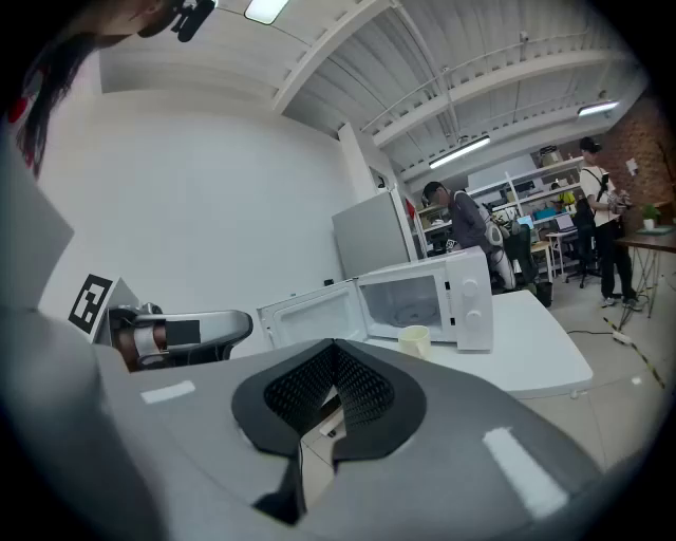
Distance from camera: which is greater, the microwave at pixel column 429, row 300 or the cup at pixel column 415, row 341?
The microwave.

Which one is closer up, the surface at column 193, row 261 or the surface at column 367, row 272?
The surface at column 193, row 261.

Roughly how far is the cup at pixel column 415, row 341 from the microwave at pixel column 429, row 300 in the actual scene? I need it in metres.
0.375 m.

